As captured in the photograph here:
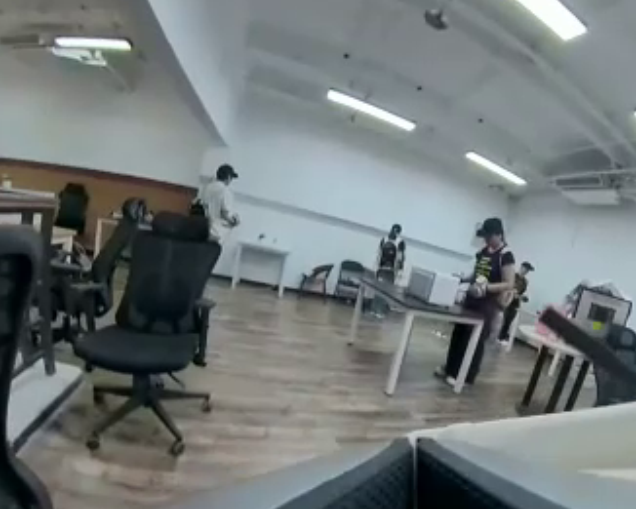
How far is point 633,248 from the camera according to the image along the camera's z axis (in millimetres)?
2650

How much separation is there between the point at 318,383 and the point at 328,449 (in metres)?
0.747

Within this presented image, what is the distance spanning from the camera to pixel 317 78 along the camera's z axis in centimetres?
392.7

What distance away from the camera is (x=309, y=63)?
359.9cm

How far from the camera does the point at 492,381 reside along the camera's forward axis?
97.33 inches

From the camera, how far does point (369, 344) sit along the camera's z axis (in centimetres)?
316.7

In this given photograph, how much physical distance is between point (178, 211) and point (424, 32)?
411.1 cm

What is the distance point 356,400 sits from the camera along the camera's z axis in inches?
73.30

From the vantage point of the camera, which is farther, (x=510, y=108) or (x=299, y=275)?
(x=299, y=275)

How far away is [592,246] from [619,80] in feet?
8.740

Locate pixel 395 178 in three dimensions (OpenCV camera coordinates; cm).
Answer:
(129.6, -136.5, 502.2)

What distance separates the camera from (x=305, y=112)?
473.9 centimetres

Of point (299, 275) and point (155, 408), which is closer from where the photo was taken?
point (155, 408)

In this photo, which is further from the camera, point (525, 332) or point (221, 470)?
point (525, 332)

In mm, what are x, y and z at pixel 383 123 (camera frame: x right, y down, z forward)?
(990, -2200, 4700)

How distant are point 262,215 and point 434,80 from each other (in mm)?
3165

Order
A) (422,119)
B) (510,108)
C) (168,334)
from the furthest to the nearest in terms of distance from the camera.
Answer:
(422,119) → (510,108) → (168,334)

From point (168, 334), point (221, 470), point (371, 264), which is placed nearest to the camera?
point (221, 470)

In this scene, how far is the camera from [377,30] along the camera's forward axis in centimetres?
285.9

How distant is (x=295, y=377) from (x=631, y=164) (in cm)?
503.3

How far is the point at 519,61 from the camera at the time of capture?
2294 millimetres

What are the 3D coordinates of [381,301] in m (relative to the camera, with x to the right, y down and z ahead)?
(1.017, 0.761, 4.681)

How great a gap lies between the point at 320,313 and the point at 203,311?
2.866m
